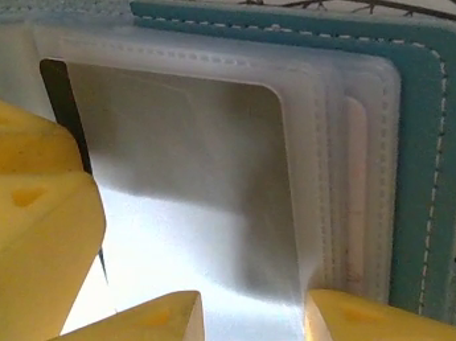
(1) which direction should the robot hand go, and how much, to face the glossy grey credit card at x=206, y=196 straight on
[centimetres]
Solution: Correction is 0.9 centimeters to the left and 1.7 centimeters up.
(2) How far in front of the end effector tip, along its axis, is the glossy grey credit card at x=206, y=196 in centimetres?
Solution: Still 1.2 centimeters.
